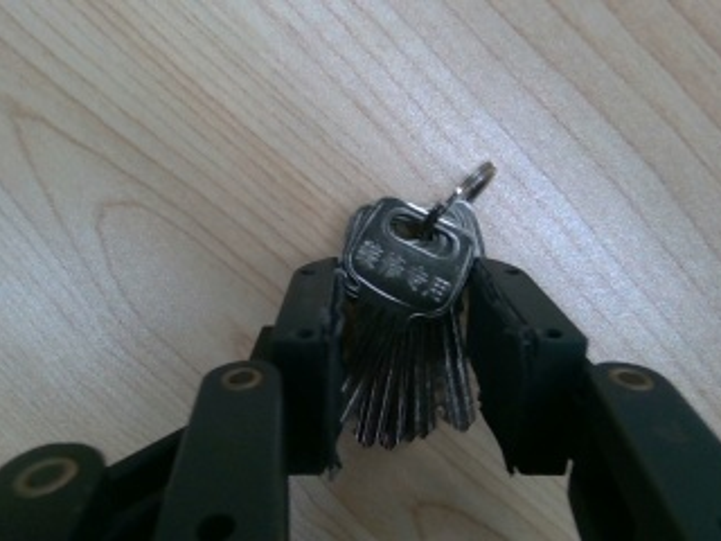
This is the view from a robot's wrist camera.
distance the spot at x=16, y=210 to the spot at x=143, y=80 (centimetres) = 4.1
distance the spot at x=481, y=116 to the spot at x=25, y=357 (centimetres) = 11.7
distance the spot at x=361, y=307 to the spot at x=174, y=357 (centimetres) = 4.9
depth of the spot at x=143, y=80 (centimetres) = 10.8
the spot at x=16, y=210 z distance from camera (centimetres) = 11.1
